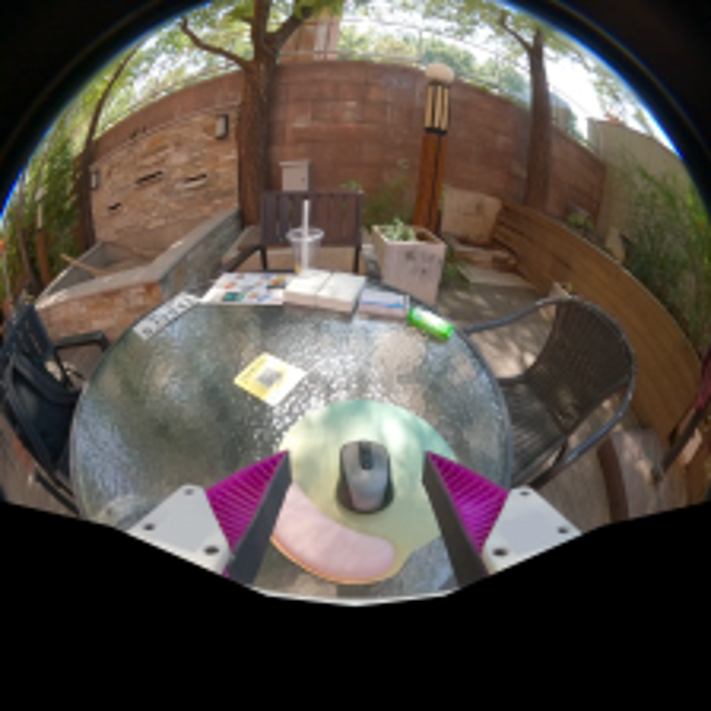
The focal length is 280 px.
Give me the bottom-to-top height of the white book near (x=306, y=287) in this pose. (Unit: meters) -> Its top is 0.04 m up.
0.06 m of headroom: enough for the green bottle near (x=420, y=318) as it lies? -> yes
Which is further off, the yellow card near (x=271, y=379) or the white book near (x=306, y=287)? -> The white book is the more distant one.
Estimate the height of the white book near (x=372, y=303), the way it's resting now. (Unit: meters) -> Its top is 0.02 m up.
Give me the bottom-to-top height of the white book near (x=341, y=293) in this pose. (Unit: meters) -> It's 0.03 m tall.
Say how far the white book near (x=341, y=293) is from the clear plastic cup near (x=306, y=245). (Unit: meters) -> Looks like 0.16 m.
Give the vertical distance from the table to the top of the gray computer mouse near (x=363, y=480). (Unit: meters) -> It reaches 0.04 m.
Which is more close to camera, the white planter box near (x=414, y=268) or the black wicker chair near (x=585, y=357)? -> The black wicker chair is closer to the camera.
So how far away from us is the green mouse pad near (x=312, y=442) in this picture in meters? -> That's 0.33 m.
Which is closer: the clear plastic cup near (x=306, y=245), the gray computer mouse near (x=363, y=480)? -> The gray computer mouse is closer to the camera.
